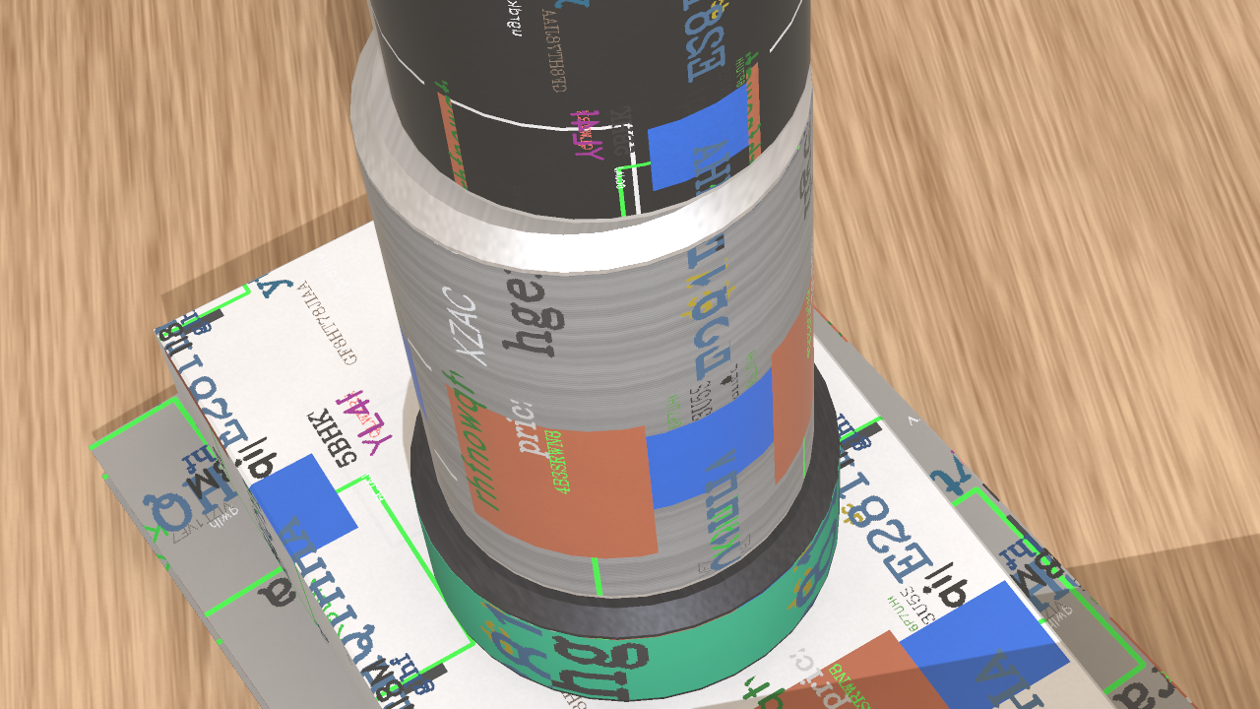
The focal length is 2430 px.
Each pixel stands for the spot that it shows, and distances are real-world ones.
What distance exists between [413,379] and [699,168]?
0.097 metres

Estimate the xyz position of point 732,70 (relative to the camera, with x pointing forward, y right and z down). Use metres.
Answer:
(0.345, 0.015, -0.040)

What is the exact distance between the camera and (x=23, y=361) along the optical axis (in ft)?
1.945

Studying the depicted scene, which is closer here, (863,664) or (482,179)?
(482,179)

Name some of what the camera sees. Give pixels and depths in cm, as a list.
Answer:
- can (603, 361): 38.7 cm

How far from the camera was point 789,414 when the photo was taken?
43.4cm

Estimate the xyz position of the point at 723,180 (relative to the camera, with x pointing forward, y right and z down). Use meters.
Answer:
(0.363, 0.014, -0.026)

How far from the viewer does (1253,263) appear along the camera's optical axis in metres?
0.586

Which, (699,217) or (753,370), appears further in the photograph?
(753,370)

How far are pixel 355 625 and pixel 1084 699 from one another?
0.147 meters

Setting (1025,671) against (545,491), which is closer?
(545,491)

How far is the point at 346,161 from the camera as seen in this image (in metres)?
0.622

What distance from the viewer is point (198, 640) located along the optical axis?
0.546 m

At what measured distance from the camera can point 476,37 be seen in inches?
13.10

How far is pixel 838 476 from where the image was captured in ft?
1.554

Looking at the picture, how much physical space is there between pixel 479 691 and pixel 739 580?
0.207ft

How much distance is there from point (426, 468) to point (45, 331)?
0.163 meters

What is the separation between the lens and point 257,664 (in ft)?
1.725
